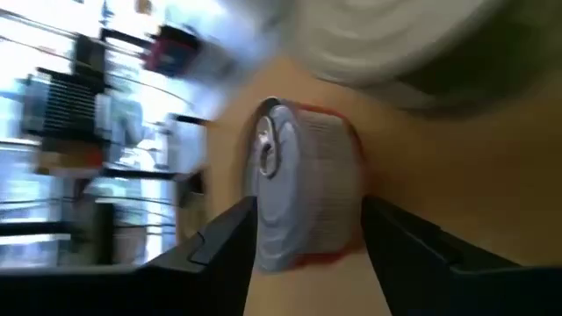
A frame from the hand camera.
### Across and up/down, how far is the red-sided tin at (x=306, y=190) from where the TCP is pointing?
left: 0.2 cm, up: 0.6 cm

